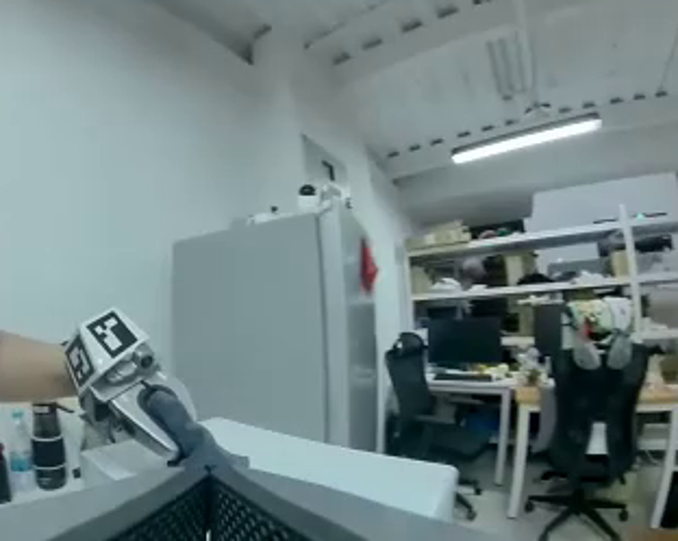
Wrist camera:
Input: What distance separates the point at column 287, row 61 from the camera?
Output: That's 169.5 cm.
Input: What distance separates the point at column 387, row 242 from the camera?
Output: That's 313.6 cm.
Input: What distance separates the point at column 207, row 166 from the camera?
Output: That's 133.3 cm.
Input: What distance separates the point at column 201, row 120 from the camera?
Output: That's 134.8 cm.
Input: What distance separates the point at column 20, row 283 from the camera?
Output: That's 61.1 cm.
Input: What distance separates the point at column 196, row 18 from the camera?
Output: That's 147.1 cm.
